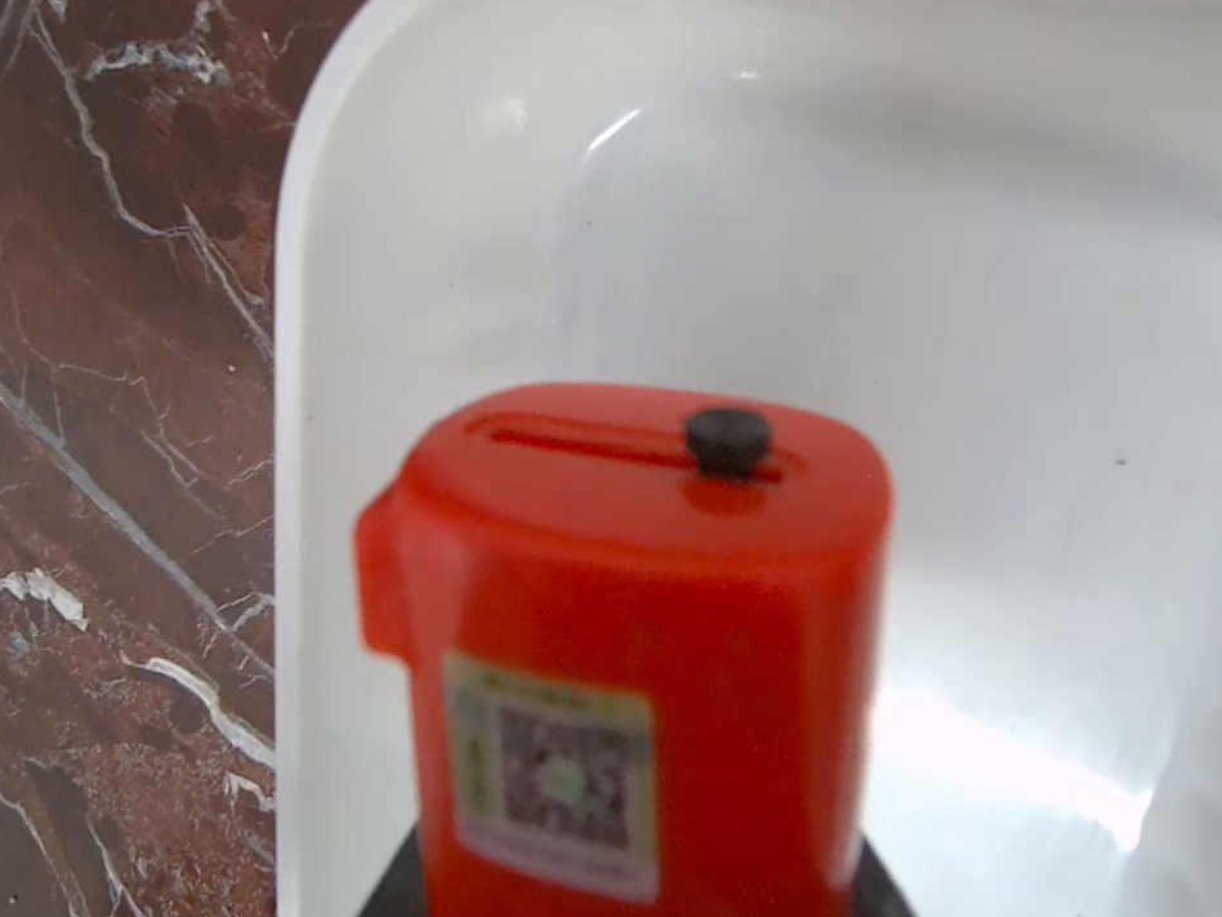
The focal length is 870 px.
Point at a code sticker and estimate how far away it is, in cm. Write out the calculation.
Position in the image: (547, 740)
Opposite edges: (452, 756), (653, 801)
Size in the image = sqrt((653 - 452)^2 + (801 - 756)^2) = 206 px
Real size: about 1.4 cm
Depth = focal length * real size / size in the image = 870 * 1.4 / 206 = 5.9 cm
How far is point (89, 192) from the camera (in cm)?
25.3
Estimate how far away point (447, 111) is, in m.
0.143
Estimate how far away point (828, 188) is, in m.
0.159
